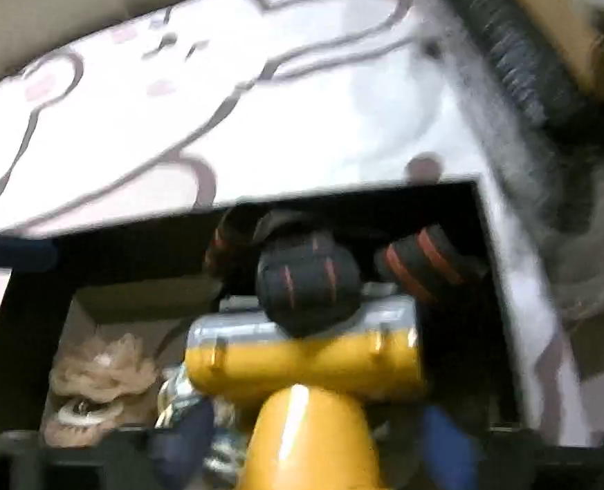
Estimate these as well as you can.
Depth comparison between pixel x=46, y=9 and pixel x=69, y=373: which is farther? Answer in JSON.
Answer:
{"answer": "pixel x=46, y=9"}
Depth comparison between pixel x=237, y=111 and pixel x=200, y=302: which is farther? Answer in JSON.
Answer:
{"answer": "pixel x=237, y=111"}
Depth comparison between pixel x=547, y=80 and pixel x=50, y=368: which is farther? Answer in JSON.
Answer:
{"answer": "pixel x=50, y=368"}
what is distance of pixel x=468, y=62 to the camera
[meters] Answer in JSON.
Answer:
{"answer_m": 0.25}
Judging from the image, how far is pixel x=46, y=9 from pixel x=237, y=111? [meters] Answer in JSON.
Answer:
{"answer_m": 0.33}
